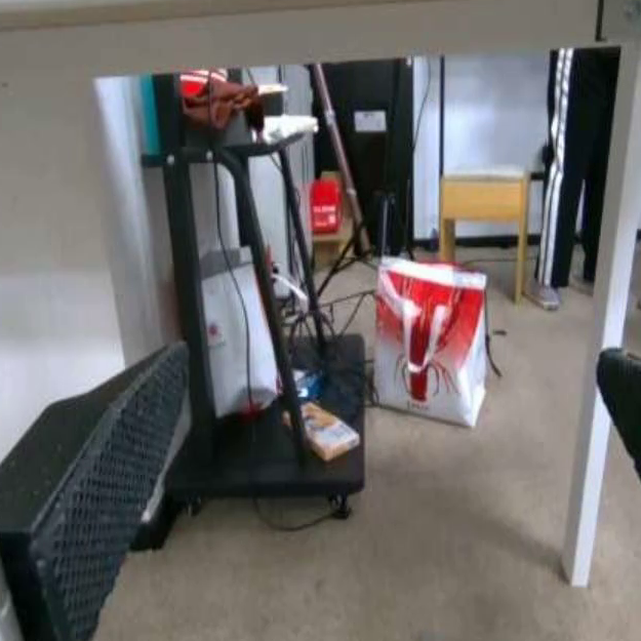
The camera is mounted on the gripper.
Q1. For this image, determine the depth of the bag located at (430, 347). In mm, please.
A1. 1289 millimetres

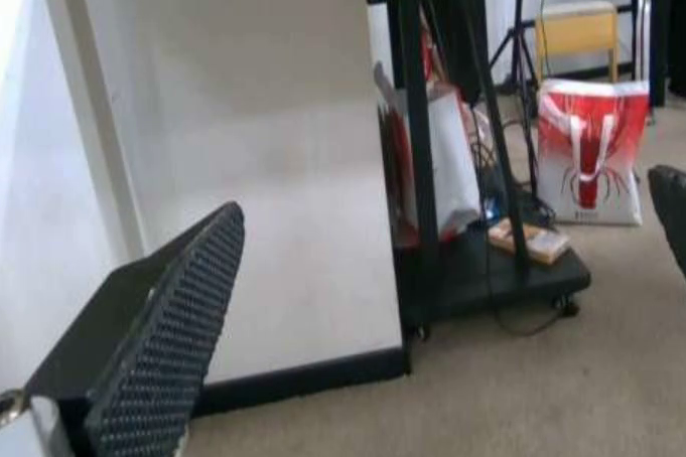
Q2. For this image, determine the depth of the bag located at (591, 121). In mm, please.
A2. 1364 millimetres

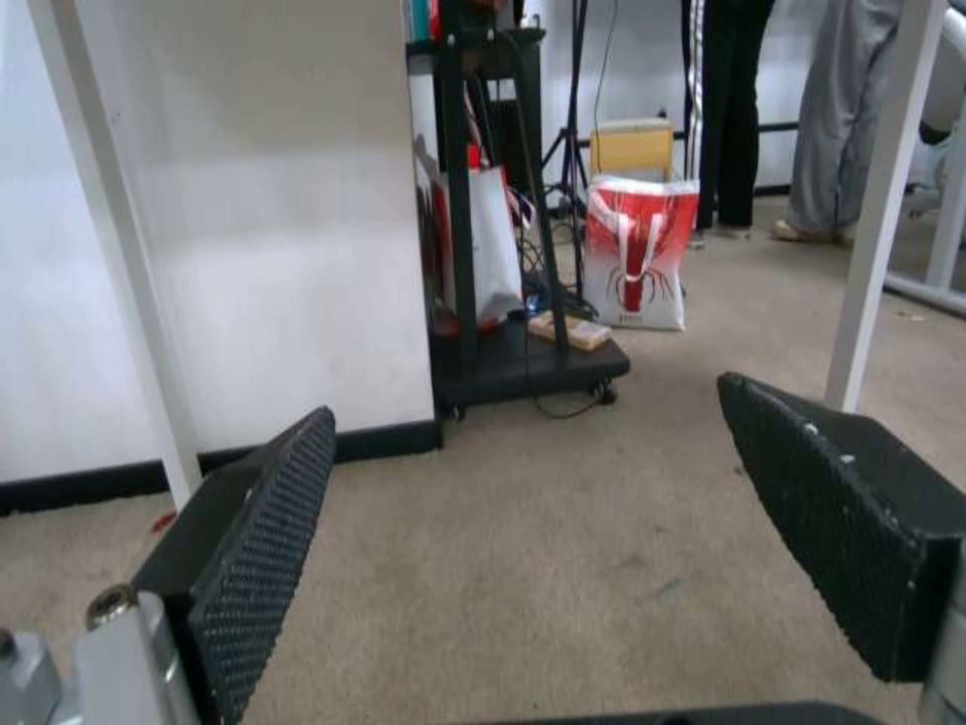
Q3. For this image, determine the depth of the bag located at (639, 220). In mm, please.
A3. 1326 millimetres

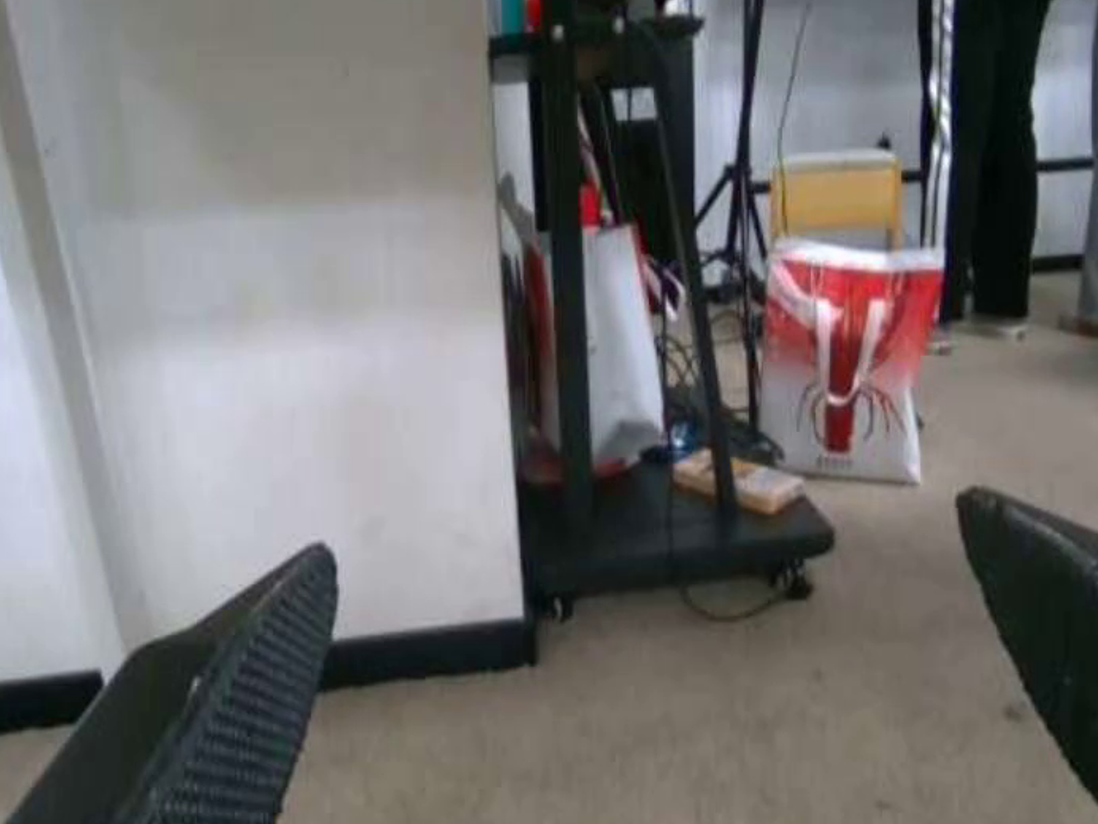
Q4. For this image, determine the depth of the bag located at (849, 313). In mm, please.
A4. 1331 millimetres

